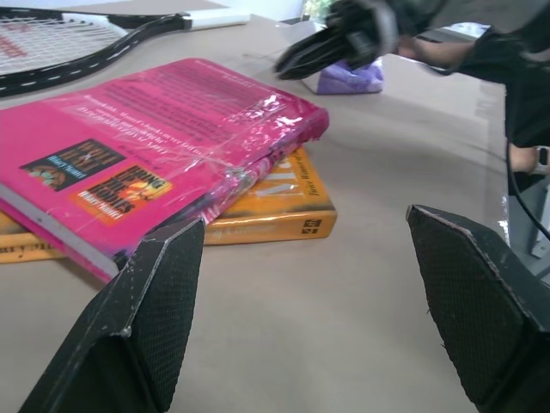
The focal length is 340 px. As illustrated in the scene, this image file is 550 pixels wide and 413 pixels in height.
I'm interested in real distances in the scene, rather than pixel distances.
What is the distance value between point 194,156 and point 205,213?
0.048 meters

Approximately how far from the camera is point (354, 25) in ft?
0.981

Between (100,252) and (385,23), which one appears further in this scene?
(385,23)

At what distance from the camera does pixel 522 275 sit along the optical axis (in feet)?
0.204

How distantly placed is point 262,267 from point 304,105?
0.155 metres

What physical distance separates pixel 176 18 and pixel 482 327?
0.655 m

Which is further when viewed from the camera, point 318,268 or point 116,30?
point 116,30

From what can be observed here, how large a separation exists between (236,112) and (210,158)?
0.074m

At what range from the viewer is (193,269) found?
0.091m

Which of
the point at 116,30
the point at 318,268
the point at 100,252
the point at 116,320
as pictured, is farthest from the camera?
the point at 116,30

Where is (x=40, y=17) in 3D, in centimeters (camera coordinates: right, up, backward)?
(-36.6, 29.8, -52.3)

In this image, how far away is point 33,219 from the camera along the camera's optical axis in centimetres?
17.3

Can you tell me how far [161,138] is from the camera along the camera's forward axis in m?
0.230

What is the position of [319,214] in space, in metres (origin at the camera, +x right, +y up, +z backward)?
(0.030, -0.005, -0.234)

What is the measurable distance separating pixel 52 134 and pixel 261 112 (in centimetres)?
15.1

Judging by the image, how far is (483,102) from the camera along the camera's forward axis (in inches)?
21.88

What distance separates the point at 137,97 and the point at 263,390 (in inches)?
9.20

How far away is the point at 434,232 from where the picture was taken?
0.086 meters

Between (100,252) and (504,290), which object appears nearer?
(504,290)

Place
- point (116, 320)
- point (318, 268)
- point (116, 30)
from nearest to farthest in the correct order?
1. point (116, 320)
2. point (318, 268)
3. point (116, 30)

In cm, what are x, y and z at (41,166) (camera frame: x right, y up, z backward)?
(-13.2, 2.3, -18.9)

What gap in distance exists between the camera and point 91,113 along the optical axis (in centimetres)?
24.3

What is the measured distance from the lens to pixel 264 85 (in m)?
0.324
